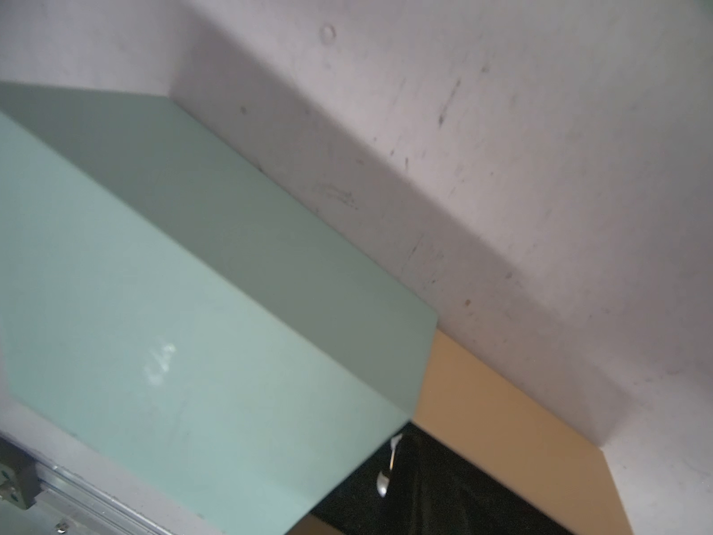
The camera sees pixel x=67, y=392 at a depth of 0.080 meters.
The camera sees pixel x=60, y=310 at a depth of 0.072 meters.
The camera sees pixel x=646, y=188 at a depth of 0.058 meters.
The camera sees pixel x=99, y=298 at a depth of 0.067 meters.
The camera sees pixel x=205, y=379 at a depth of 0.067 meters.
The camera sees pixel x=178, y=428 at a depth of 0.075 meters.
